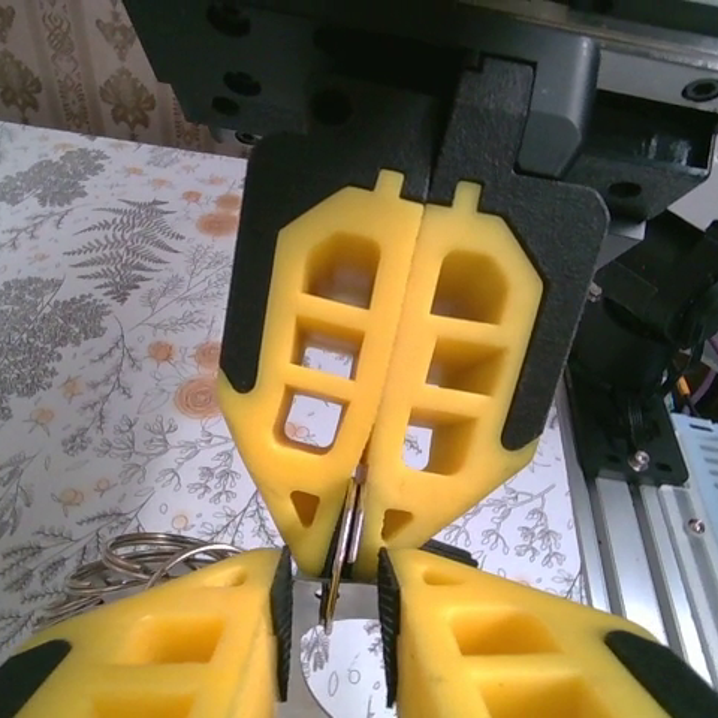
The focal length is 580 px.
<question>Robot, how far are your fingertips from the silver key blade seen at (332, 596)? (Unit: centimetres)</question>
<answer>0.4 centimetres</answer>
